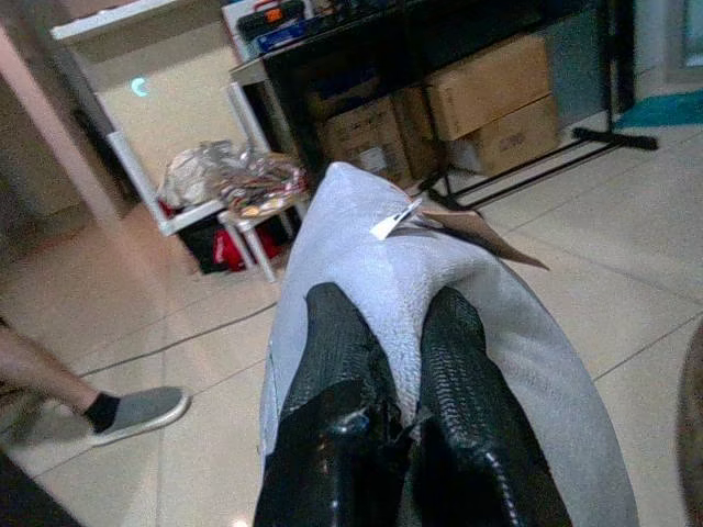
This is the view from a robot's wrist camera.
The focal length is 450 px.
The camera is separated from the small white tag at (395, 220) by 115 millimetres.
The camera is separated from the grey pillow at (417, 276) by 79 millimetres.
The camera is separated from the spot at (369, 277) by 83 millimetres.
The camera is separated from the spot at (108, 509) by 941 millimetres.
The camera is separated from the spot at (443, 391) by 61 millimetres.
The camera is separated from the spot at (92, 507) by 960 millimetres.
